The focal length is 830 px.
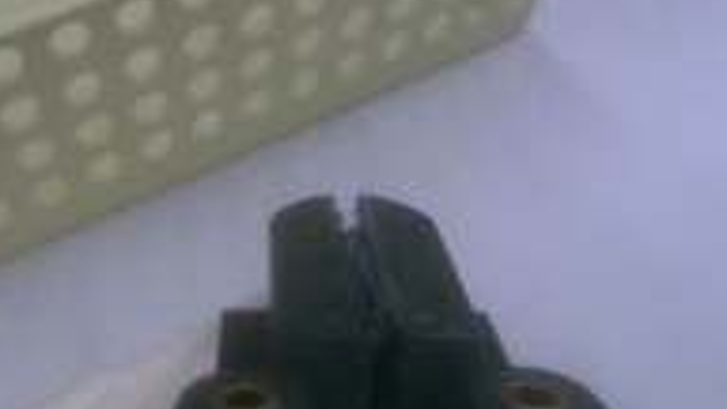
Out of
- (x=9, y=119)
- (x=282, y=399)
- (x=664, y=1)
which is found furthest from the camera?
(x=664, y=1)

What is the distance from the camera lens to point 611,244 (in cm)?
23.4

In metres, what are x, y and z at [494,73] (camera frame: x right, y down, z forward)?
(0.040, -0.041, 0.267)

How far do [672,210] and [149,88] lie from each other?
149mm

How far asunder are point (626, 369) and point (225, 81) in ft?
0.406

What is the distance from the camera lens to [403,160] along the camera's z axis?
0.245 metres

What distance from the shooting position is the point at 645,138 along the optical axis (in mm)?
257

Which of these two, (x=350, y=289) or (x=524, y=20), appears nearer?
(x=350, y=289)

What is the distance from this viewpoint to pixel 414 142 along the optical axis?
0.818ft

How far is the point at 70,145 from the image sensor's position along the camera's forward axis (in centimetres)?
19.3

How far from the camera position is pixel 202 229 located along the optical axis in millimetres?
226

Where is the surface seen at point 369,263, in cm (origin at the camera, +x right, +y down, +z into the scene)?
(0.0, 0.7, 9.3)

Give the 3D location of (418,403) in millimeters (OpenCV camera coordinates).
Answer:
(5, 19, 80)

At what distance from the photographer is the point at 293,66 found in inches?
8.64

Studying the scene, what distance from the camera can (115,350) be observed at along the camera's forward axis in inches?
7.99

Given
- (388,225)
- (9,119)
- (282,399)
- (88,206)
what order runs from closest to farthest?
(282,399), (388,225), (9,119), (88,206)

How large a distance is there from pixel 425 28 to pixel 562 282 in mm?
81

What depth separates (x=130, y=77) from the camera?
0.187m

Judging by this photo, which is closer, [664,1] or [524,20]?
[524,20]

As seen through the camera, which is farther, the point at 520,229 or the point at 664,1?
the point at 664,1

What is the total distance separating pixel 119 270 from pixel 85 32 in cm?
7.3

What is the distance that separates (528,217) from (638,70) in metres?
0.072

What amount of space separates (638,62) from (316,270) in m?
0.215
